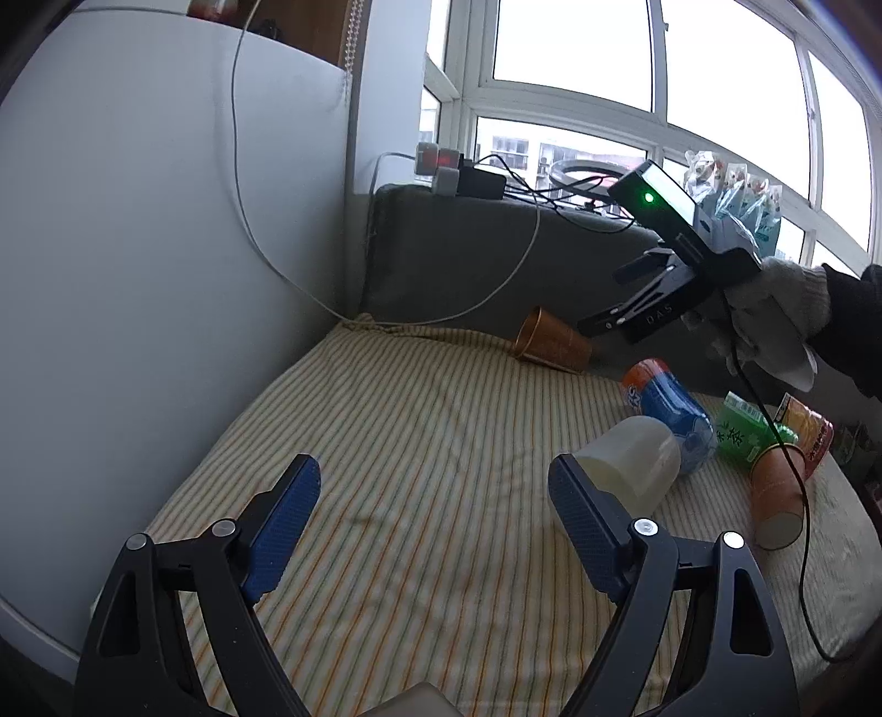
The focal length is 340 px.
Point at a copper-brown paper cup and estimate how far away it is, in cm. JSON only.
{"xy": [551, 342], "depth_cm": 38.2}
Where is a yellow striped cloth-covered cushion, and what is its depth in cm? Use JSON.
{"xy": [385, 441], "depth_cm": 27.5}
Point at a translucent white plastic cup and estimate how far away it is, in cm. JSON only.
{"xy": [633, 463], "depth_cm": 17.3}
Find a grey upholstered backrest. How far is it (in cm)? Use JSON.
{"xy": [469, 258], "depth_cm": 43.2}
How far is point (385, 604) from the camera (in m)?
0.15
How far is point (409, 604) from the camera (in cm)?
15.6
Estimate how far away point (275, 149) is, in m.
0.28
